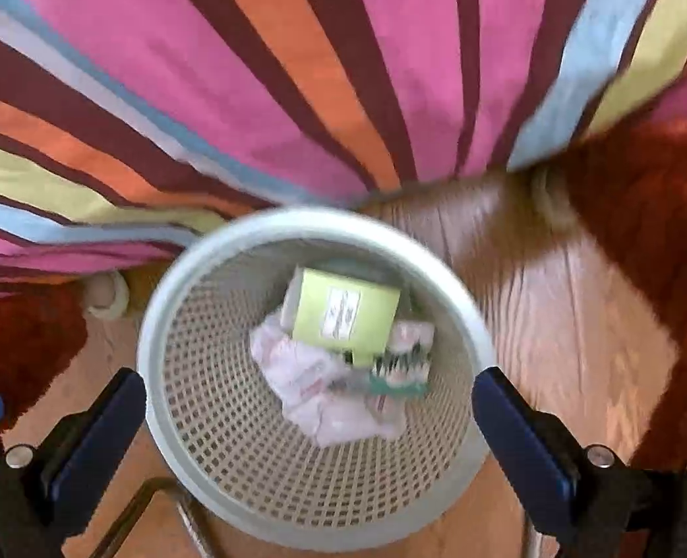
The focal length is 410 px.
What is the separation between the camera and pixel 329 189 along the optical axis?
9.08 inches

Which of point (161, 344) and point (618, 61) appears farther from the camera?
point (161, 344)

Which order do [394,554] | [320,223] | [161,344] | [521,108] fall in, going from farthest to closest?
1. [394,554]
2. [161,344]
3. [320,223]
4. [521,108]

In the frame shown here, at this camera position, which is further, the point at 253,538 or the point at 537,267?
the point at 253,538

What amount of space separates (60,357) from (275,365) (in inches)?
9.34

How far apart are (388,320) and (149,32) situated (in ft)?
0.950

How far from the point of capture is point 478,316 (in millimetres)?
231

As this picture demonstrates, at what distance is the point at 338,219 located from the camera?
237 millimetres

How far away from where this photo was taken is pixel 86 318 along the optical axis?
541mm

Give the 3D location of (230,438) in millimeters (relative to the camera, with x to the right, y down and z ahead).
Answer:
(-98, 144, 332)

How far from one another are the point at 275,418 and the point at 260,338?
8.9 centimetres

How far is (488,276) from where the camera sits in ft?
1.486

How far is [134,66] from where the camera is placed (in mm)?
85

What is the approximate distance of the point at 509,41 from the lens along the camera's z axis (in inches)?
4.14

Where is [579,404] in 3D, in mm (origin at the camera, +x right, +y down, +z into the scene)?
(311, 166, 448)

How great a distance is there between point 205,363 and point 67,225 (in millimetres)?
196

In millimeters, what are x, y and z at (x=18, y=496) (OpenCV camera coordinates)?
(-58, 42, 48)

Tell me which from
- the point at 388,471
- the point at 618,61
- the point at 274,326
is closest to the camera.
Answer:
the point at 618,61

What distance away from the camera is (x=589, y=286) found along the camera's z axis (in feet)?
1.423

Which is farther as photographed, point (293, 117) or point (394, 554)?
point (394, 554)

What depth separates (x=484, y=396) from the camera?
10.8 cm

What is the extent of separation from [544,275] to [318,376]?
0.287 metres

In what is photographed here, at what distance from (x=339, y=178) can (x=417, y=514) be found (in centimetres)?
23.4
